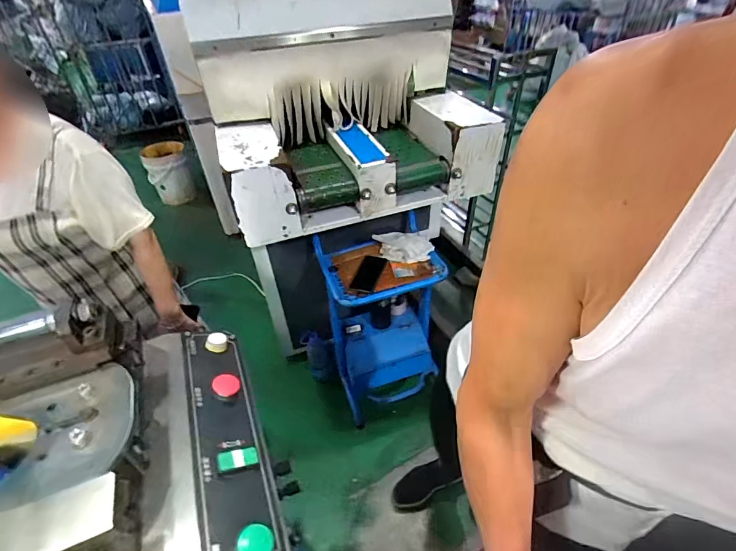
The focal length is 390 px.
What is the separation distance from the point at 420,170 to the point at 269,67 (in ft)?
1.58

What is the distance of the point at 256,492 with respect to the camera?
1.676 ft

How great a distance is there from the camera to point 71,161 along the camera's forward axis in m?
0.78

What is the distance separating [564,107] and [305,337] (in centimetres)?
141.5

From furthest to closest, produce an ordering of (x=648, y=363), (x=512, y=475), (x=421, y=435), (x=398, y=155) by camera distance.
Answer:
(x=421, y=435) → (x=398, y=155) → (x=512, y=475) → (x=648, y=363)

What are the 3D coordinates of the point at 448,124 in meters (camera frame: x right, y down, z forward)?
(0.201, -0.379, 0.980)

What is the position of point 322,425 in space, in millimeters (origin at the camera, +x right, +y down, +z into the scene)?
(-176, 578, 1500)

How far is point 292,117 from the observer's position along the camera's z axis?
3.587 ft

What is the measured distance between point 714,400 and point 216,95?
109.7 cm

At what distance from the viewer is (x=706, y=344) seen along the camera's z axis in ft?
0.59

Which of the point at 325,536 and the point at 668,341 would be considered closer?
the point at 668,341

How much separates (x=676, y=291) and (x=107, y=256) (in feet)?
3.44

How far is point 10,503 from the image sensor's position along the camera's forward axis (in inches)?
15.52

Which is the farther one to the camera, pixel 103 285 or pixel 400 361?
pixel 400 361

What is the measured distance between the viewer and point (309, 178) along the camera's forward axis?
0.99m

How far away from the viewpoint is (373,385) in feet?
4.88

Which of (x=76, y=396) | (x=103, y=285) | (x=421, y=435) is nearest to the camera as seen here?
(x=76, y=396)

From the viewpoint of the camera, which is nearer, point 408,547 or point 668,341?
point 668,341

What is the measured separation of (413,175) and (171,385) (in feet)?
2.39

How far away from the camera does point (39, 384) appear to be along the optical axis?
1.602 feet

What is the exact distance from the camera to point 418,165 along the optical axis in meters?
1.02

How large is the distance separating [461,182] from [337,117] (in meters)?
0.40

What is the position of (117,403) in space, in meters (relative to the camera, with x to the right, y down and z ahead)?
(-0.311, 0.159, 0.484)
